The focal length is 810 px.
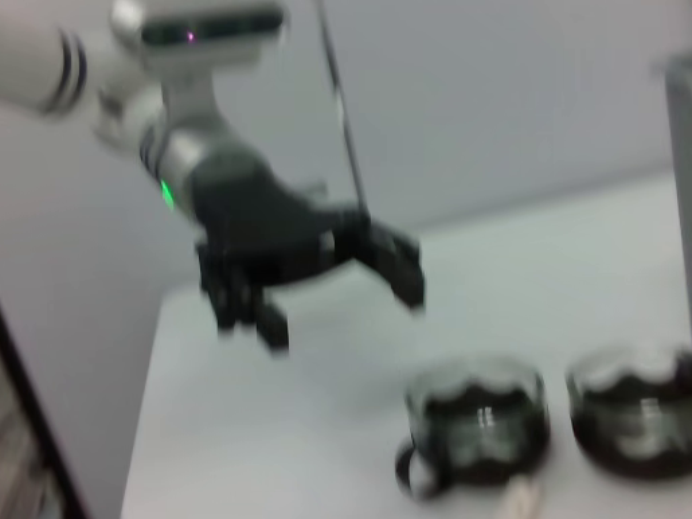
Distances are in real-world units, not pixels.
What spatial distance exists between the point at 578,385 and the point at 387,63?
0.458m

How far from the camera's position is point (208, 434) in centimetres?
57.2

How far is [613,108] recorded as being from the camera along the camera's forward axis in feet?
2.816

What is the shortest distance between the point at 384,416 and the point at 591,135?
0.462 metres

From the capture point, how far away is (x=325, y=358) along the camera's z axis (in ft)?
2.122

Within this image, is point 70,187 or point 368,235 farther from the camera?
point 70,187

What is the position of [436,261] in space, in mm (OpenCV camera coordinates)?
(88, 2, 797)

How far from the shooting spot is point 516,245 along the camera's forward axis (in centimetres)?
79.8

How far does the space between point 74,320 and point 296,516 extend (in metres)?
0.496

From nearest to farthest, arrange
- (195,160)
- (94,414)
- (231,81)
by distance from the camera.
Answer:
1. (195,160)
2. (231,81)
3. (94,414)

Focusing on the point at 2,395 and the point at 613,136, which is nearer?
the point at 613,136

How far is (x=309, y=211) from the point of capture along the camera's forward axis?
45.6 centimetres

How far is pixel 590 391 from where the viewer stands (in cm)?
46.3

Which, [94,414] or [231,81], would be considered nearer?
[231,81]

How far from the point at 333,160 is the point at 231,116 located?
0.114m

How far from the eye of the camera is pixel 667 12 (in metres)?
0.830

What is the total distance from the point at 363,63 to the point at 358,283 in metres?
0.221

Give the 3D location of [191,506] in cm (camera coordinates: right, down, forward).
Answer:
(-9.3, 14.9, 49.8)

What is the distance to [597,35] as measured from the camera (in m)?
0.830

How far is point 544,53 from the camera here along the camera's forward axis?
829mm

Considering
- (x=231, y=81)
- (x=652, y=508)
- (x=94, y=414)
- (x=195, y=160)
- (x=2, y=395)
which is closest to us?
(x=652, y=508)

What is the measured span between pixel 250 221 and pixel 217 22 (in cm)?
12.0

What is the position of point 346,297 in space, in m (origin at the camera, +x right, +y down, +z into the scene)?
(0.000, 0.036, 0.758)
